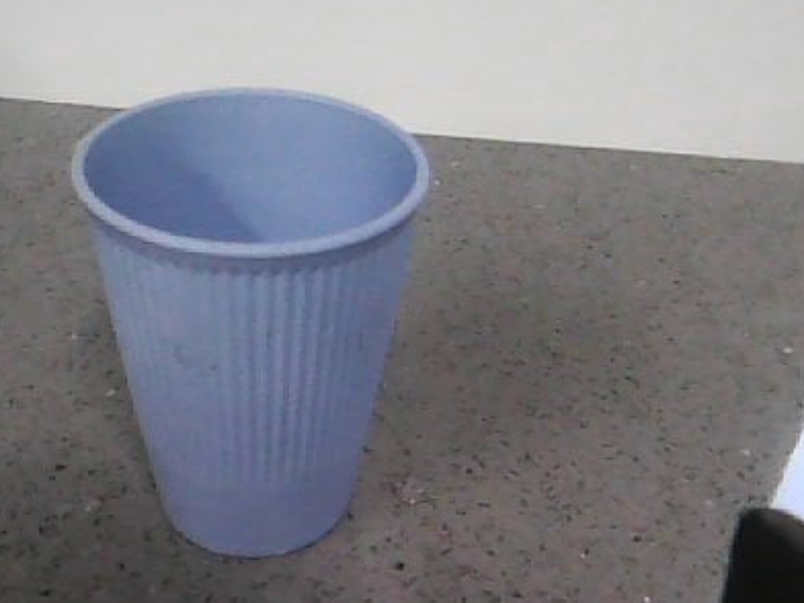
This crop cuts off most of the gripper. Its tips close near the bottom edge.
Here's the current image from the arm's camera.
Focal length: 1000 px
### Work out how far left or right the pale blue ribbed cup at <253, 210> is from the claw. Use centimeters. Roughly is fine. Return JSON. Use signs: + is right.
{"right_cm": -3}

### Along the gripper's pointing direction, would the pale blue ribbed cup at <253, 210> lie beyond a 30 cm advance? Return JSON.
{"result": false}

